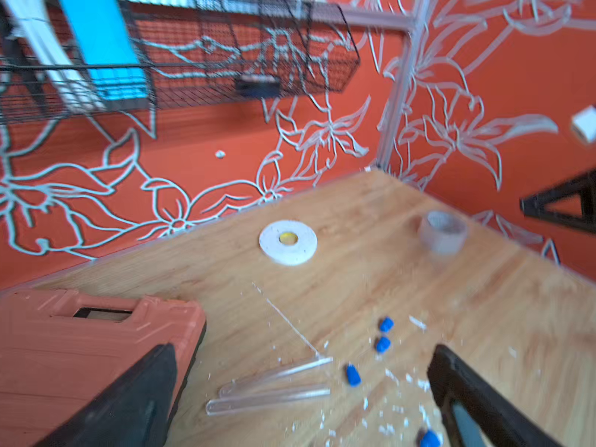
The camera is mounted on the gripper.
1. Moving straight at a fixed speed, which of the tape roll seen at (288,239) or the blue stopper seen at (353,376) would take the camera fewer seconds to touch?
the blue stopper
2. To focus on the blue stopper instead of the tape roll, should a photographer set the lens nearer or farther?
nearer
3. Would a sideways shift to the camera's left take the gripper away from or toward the blue stopper?
away from
